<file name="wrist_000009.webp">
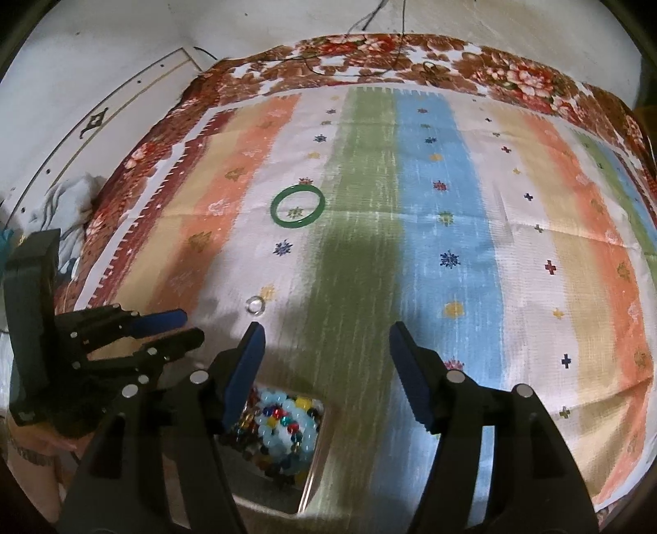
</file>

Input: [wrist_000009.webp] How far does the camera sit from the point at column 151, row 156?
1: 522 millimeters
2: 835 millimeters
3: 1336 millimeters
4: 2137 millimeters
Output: 1
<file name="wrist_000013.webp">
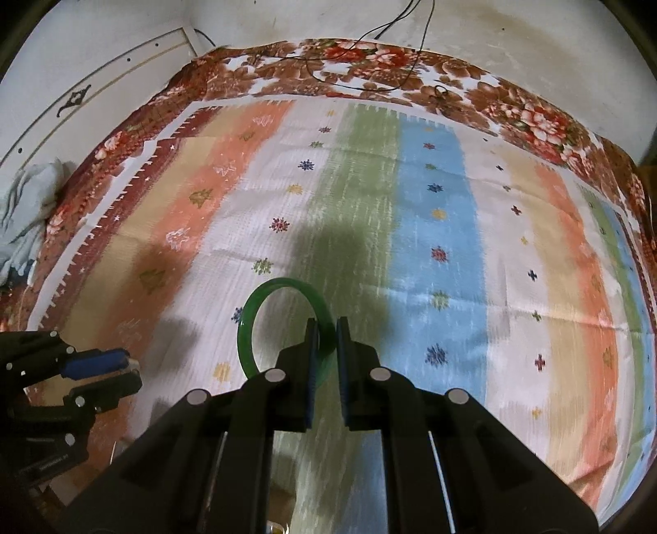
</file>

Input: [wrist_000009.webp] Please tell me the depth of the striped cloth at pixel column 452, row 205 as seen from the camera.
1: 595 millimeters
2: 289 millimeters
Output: 2
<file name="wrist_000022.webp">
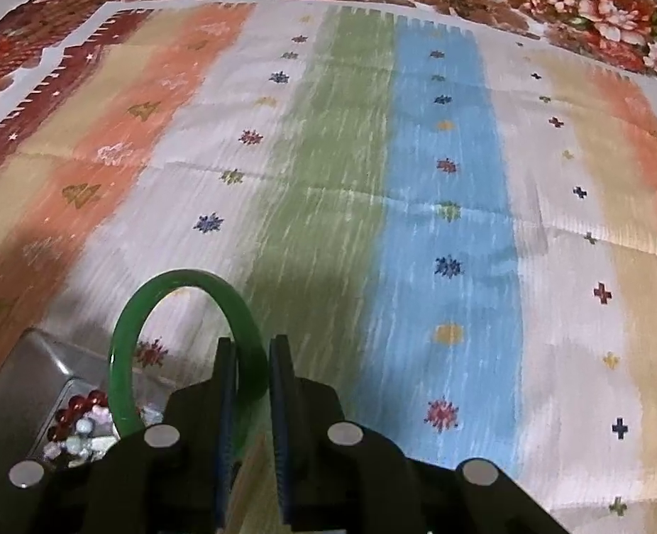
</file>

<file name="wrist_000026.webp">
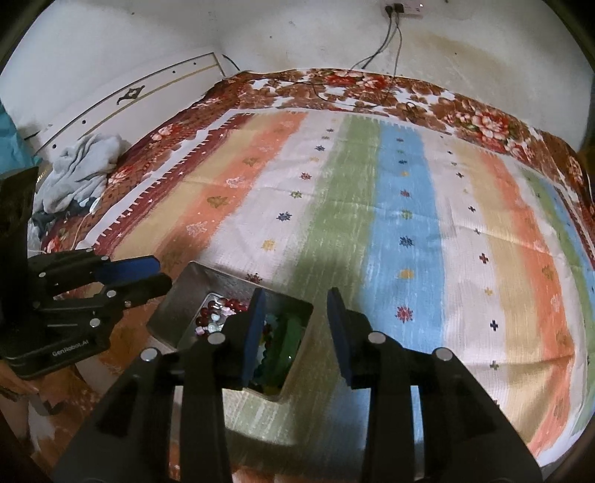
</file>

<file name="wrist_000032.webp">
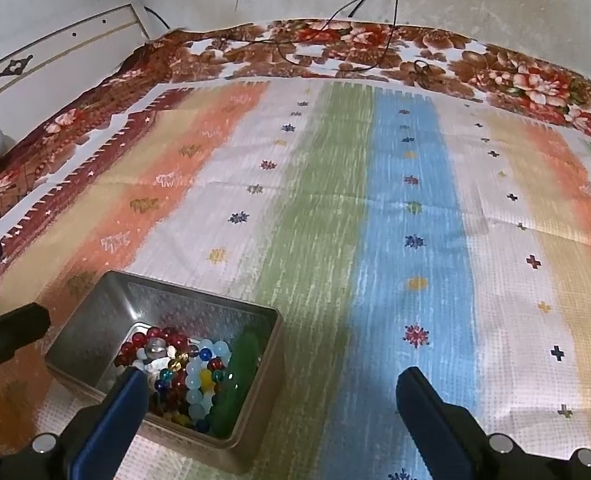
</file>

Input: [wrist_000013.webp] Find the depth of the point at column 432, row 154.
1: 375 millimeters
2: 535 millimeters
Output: 1
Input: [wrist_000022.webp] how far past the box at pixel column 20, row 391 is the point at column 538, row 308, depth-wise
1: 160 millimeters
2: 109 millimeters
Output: 2
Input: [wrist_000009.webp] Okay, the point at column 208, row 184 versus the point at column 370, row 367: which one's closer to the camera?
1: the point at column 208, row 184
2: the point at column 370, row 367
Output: 2
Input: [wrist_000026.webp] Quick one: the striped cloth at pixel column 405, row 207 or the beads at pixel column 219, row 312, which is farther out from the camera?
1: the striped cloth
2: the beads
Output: 1
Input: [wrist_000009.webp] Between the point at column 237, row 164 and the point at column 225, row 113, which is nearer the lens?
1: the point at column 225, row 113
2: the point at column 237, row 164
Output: 2
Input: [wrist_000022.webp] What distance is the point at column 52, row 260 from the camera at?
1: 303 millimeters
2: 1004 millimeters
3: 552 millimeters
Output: 1
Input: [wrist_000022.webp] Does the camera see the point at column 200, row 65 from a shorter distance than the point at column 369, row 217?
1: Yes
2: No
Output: 2
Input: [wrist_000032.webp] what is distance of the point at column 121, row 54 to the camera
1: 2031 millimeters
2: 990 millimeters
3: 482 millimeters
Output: 2
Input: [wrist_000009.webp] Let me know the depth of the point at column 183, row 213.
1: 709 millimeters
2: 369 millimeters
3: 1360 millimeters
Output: 2
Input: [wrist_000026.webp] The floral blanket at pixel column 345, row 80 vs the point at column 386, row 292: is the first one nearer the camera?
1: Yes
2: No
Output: 2
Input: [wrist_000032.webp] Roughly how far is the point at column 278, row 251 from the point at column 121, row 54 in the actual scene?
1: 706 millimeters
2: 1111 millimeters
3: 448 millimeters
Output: 2
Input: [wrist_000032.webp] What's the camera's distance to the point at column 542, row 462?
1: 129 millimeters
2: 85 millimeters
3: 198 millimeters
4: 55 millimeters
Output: 4
